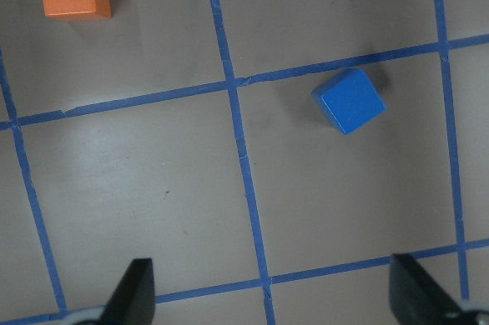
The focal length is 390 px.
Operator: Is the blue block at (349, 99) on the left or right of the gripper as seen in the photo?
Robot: Should be right.
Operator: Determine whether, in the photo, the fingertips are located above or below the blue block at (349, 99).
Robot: The fingertips appear below the blue block at (349, 99) in the photo.
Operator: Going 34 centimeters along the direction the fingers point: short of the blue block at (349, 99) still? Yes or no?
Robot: no
